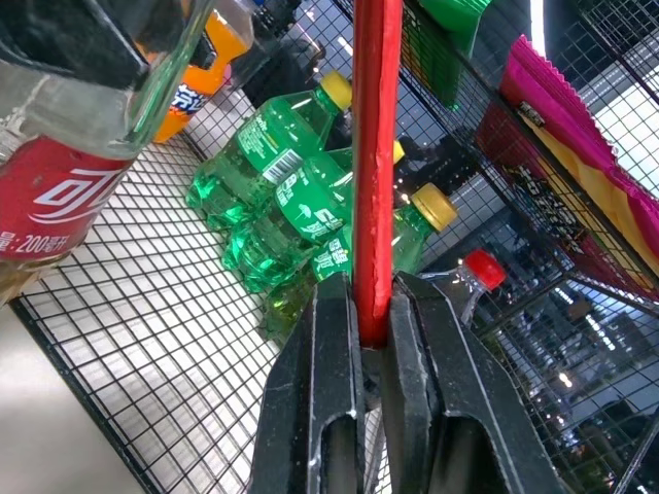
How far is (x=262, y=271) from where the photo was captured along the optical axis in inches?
12.45

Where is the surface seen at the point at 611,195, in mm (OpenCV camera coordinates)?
(121, -21, 171)

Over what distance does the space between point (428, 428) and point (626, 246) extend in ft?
0.566

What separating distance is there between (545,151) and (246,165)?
0.208 m

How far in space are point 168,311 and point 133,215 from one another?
0.076 metres

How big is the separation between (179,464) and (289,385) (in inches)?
5.73

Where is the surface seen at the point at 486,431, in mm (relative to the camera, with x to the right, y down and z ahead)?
(23, 26, 57)

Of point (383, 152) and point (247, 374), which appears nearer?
point (383, 152)

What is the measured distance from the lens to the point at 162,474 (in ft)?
0.545

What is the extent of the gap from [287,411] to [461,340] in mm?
32

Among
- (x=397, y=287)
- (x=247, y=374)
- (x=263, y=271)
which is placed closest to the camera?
(x=397, y=287)

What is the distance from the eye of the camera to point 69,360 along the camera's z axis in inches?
6.54

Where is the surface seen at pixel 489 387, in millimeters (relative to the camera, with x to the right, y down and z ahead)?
(26, 22, 63)

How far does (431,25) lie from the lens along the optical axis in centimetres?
18.9

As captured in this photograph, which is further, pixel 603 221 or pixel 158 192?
pixel 158 192

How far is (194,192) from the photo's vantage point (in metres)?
0.333

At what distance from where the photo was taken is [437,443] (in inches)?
2.39

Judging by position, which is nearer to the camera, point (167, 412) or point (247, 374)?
point (167, 412)

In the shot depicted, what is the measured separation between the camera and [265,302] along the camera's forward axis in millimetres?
314

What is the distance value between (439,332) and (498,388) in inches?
0.52

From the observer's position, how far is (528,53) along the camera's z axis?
0.156 m

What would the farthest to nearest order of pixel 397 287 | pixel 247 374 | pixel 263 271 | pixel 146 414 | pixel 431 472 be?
1. pixel 263 271
2. pixel 247 374
3. pixel 146 414
4. pixel 397 287
5. pixel 431 472

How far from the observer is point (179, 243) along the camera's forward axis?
29.4cm
